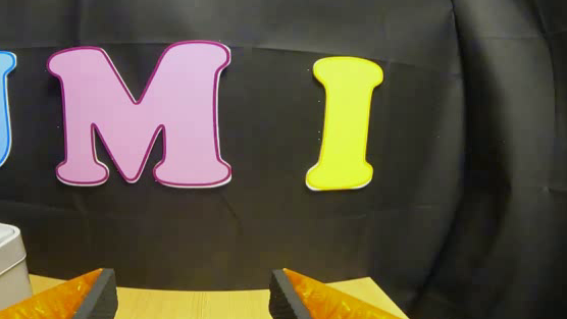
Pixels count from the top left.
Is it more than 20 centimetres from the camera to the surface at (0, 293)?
Yes
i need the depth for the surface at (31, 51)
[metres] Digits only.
0.484
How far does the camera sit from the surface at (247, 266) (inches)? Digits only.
28.6
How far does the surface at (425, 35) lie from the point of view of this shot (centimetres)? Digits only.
74.4
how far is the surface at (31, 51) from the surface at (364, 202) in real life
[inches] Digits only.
32.9
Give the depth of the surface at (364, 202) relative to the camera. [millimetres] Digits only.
764
